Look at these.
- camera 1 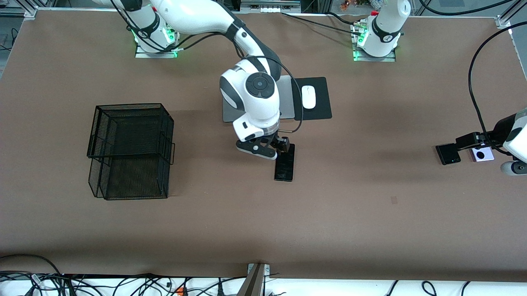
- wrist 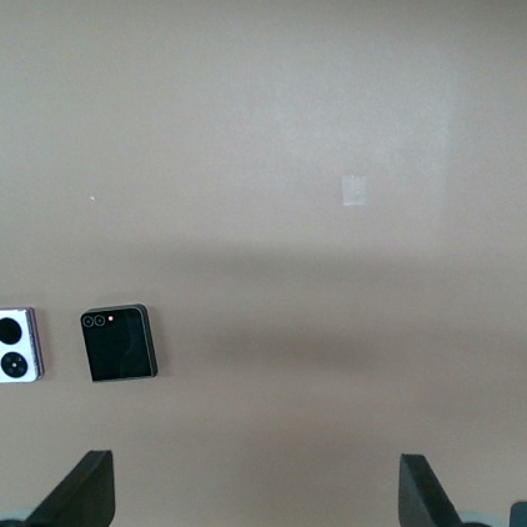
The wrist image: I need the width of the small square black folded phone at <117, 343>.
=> 0.076 metres
